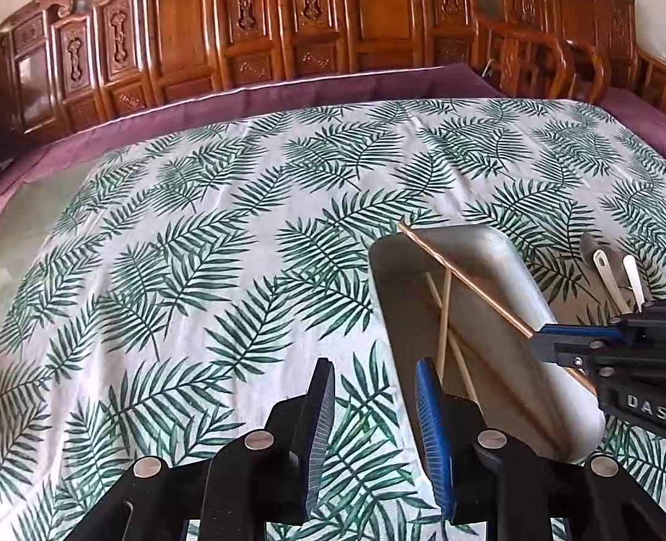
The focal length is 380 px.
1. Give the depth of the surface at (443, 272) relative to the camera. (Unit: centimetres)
Looks like 33.6 centimetres.
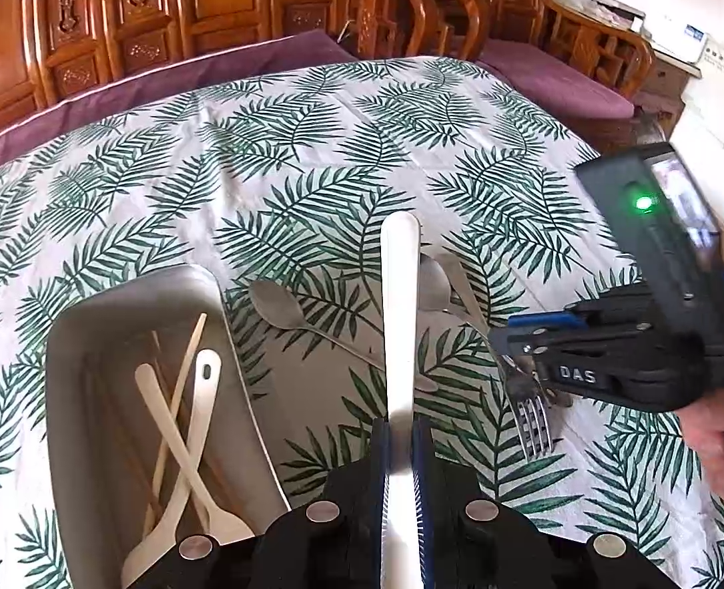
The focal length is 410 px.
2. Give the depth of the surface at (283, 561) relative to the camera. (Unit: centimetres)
Looks like 6.2 centimetres.
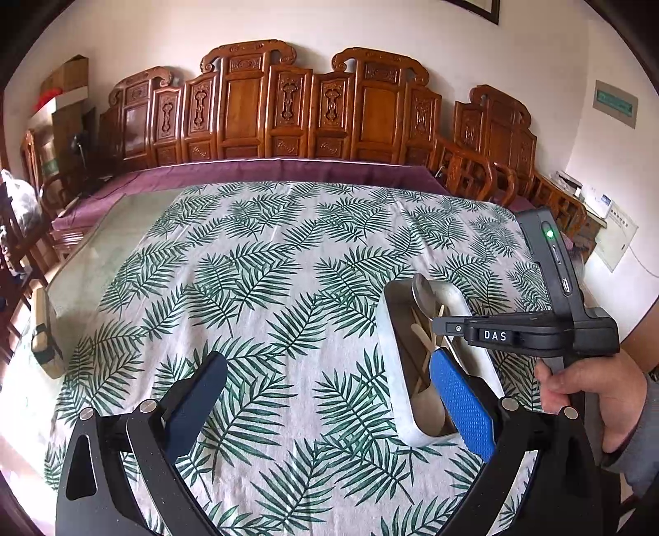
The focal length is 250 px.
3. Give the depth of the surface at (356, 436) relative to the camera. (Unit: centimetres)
Looks like 23.5 centimetres.
